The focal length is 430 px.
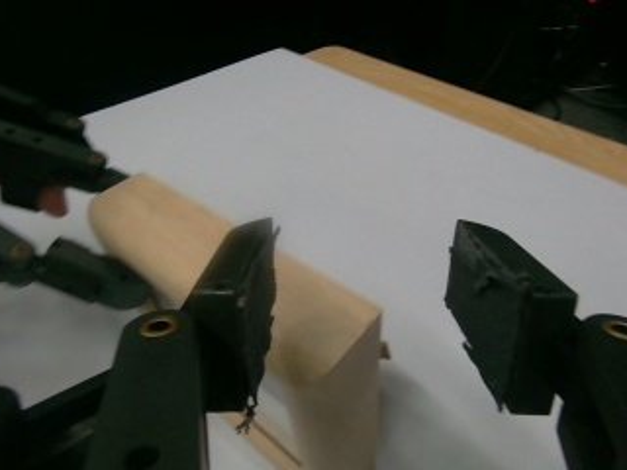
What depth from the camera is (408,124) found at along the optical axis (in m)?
0.429

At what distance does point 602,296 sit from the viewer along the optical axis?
257 millimetres

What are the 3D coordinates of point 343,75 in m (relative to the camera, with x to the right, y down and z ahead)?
(0.038, -0.200, 0.532)

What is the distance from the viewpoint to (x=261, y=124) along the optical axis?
0.453 meters

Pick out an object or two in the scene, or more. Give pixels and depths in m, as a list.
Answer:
- white sheet [377,167]: 0.377 m
- wooden block [318,324]: 0.126 m

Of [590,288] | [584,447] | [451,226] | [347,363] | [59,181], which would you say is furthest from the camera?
[451,226]

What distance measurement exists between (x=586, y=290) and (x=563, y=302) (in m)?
0.234

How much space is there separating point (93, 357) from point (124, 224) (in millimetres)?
134

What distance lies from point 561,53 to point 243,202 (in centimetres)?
178.3

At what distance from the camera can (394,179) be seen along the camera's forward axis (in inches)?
14.32

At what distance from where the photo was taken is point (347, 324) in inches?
4.98

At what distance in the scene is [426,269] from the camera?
285 mm

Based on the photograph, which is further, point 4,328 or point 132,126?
point 132,126

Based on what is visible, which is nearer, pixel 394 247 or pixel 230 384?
pixel 230 384

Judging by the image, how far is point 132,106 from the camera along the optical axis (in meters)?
0.512

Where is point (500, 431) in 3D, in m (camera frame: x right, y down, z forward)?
(0.091, 0.096, 0.204)

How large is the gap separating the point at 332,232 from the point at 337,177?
0.071m

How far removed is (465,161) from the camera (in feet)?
1.229
